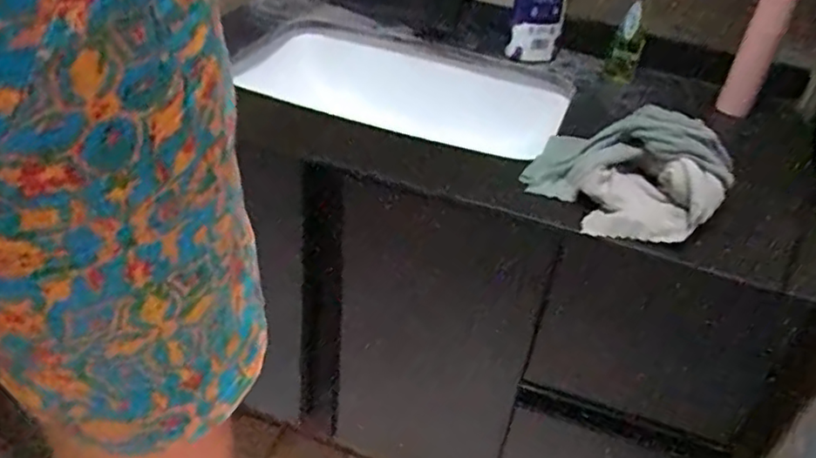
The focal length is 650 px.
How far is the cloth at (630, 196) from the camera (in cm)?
73.7
